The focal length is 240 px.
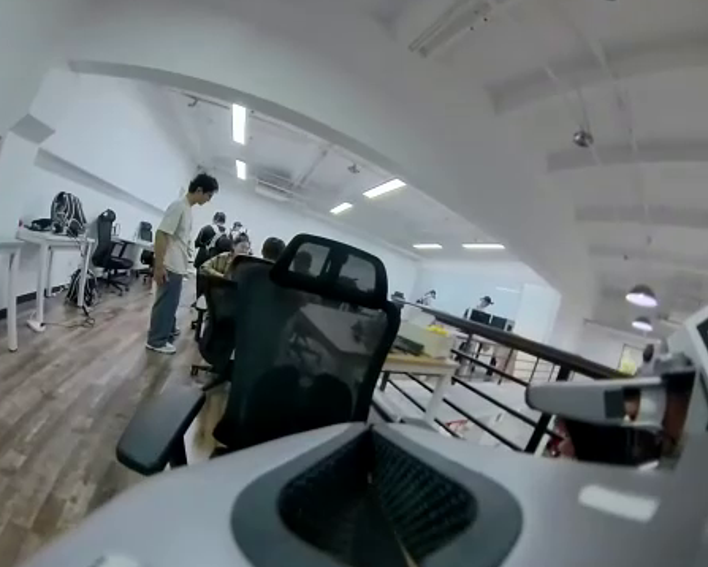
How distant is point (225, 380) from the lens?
1.553 meters

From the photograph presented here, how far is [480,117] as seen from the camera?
227.4 centimetres

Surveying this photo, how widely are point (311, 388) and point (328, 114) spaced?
193.0 cm

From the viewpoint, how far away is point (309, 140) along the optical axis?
406.7cm

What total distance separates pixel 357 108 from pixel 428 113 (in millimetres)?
770

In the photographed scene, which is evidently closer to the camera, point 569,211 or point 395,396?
point 395,396

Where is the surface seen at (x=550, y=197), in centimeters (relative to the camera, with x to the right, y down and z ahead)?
(314.8, -146.3, 310.0)

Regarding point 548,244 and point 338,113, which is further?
point 548,244

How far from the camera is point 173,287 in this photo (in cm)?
177.8

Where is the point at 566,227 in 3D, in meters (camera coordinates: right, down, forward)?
(3.912, -1.124, 3.494)

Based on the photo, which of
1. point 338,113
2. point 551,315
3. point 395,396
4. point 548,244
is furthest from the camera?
point 551,315

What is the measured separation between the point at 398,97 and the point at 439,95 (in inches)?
21.00

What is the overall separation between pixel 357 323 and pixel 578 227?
558.3cm

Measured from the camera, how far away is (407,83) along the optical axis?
1879mm

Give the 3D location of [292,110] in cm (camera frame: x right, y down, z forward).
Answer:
(-46.6, -130.3, 157.0)

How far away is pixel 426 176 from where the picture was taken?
212.4 cm

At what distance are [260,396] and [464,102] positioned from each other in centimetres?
316.2

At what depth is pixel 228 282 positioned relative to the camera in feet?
3.635

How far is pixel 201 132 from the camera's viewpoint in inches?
161.79

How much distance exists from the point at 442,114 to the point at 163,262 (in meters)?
2.893

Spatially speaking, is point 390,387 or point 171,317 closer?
point 171,317

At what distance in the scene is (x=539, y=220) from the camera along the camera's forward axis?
3074mm

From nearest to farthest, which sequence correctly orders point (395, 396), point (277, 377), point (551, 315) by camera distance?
point (277, 377) → point (395, 396) → point (551, 315)
